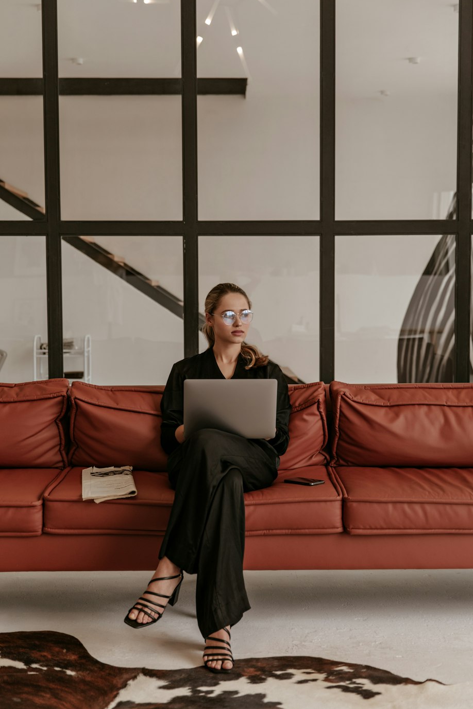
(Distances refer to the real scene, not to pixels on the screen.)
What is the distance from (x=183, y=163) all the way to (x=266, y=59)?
69 centimetres

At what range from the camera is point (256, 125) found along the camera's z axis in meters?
3.53

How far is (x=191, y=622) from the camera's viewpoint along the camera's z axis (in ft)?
7.99

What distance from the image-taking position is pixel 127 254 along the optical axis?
3549mm

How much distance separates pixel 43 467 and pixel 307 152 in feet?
6.88

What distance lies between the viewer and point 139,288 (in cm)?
357

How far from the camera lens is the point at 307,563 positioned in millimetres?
2441

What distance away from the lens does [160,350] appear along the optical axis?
11.7 ft

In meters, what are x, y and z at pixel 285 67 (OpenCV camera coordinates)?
(0.26, -1.51, 3.51)

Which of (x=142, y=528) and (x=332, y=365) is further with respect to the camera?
(x=332, y=365)

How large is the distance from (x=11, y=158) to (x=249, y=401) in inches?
80.0

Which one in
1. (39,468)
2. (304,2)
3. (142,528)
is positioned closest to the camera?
(142,528)

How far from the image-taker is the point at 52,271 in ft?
11.6

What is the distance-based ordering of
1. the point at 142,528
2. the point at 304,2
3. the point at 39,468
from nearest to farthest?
the point at 142,528 < the point at 39,468 < the point at 304,2

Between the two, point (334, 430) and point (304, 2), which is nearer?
point (334, 430)

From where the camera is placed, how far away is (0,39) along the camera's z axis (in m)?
3.48

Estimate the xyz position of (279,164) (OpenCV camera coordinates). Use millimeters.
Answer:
(227, -1014, 3546)

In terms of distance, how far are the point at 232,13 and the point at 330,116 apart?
744 millimetres

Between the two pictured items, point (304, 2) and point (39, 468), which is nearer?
point (39, 468)

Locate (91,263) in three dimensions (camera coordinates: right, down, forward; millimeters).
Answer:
(-774, -488, 3553)

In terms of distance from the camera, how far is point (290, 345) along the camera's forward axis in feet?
11.8

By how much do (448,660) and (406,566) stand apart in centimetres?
37

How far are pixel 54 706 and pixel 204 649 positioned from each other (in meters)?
0.53
